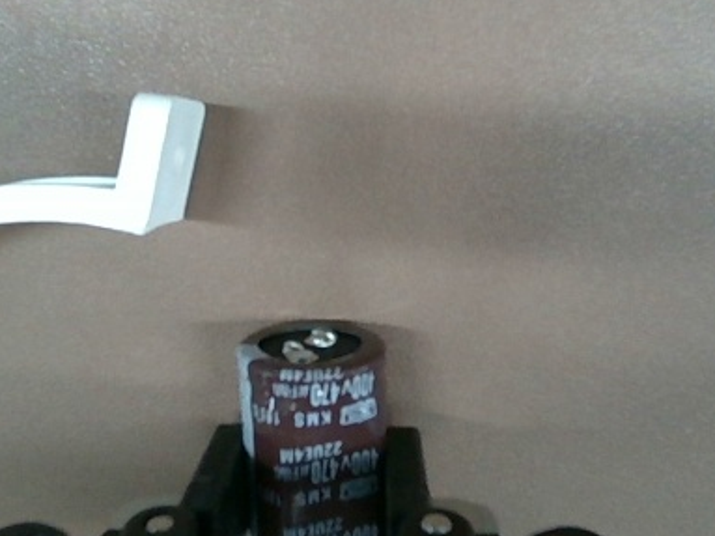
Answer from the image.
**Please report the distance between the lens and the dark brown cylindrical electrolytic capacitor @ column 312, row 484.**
0.142 meters

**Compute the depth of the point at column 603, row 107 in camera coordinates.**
0.149 meters

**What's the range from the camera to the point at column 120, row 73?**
0.148 meters

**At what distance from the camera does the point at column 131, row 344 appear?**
0.163 meters

